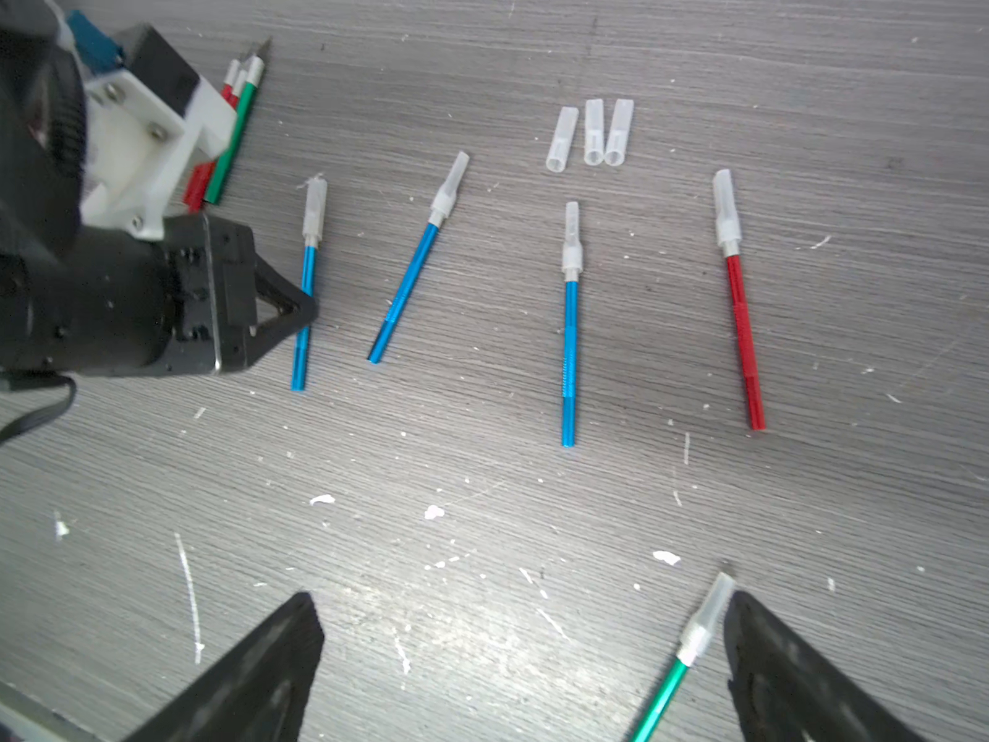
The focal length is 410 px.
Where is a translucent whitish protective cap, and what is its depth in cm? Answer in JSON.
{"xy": [567, 122], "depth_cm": 27.8}
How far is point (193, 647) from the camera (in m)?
0.27
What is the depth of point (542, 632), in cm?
23.6
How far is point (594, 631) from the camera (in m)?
0.23
